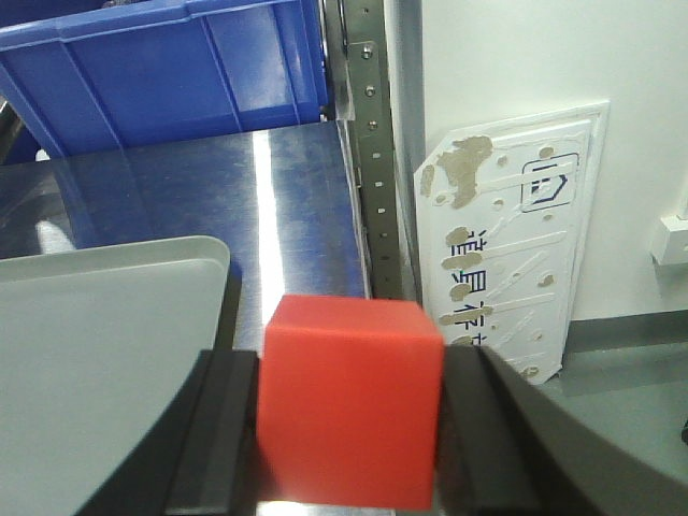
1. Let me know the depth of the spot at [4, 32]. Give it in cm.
Around 49.7 cm
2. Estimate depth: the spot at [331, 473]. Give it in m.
Around 0.095 m
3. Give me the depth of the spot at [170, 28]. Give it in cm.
Around 51.5 cm
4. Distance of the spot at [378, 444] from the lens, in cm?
Around 9.4 cm
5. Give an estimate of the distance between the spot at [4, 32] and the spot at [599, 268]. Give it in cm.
Around 104.0 cm
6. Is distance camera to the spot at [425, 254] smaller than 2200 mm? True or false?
True
